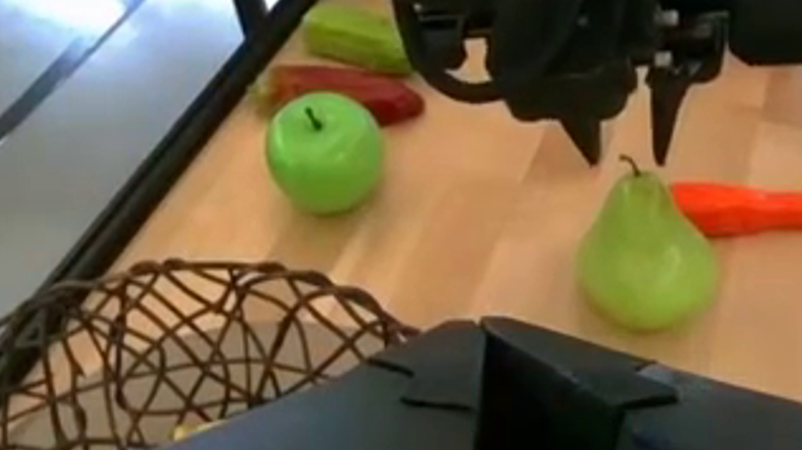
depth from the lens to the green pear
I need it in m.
0.469
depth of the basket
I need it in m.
0.469
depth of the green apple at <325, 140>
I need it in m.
0.559
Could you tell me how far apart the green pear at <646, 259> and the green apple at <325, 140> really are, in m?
0.225
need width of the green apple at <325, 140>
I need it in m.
0.080
